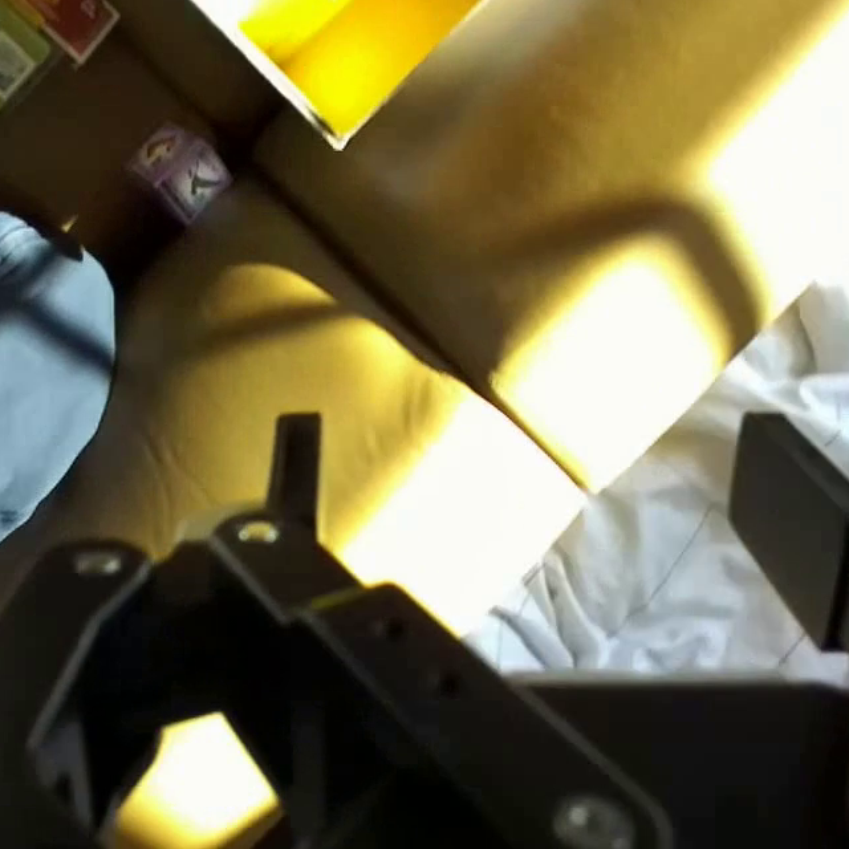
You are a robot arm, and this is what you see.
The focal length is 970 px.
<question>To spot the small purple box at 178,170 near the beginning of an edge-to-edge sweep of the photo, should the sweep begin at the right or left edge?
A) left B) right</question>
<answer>A)</answer>
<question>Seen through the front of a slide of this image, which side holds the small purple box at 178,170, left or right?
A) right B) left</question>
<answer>B)</answer>
